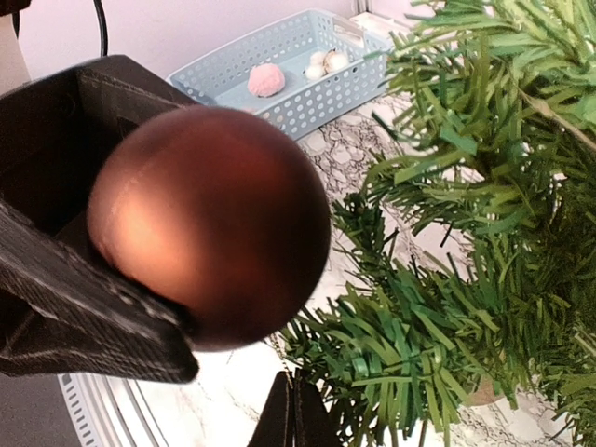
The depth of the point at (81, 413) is 29.5 centimetres.
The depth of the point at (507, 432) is 20.8 centimetres.
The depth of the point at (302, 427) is 6.3 centimetres.
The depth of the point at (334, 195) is 37.9 centimetres.
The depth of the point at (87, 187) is 10.5 centimetres.
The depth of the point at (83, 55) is 39.5 centimetres.
